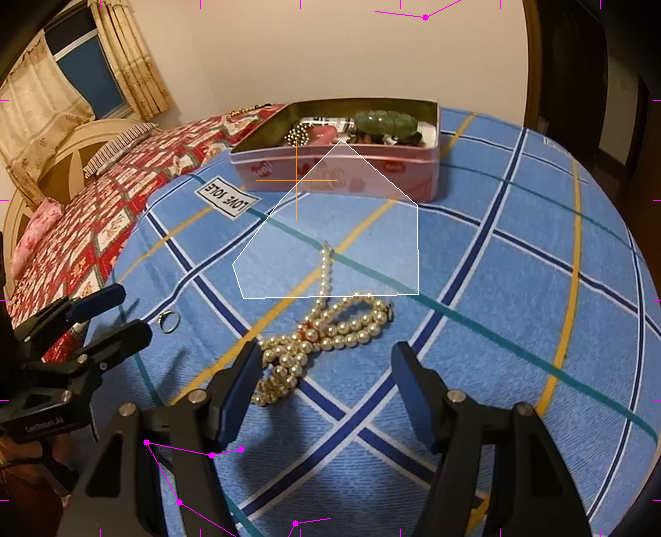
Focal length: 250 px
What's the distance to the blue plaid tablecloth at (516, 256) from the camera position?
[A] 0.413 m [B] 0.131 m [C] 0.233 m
[B]
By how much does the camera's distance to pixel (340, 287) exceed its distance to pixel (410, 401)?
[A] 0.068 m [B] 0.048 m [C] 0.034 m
[A]
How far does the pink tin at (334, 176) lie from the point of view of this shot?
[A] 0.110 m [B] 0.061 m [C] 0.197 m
[C]
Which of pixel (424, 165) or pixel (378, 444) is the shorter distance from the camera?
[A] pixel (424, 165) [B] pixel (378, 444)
[B]
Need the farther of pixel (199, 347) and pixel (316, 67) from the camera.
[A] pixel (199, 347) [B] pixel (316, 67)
[B]
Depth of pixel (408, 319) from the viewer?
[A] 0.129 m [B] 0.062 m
[A]
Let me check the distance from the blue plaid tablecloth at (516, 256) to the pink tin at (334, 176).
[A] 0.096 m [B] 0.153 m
[B]
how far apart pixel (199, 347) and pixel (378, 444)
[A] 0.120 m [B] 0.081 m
[A]
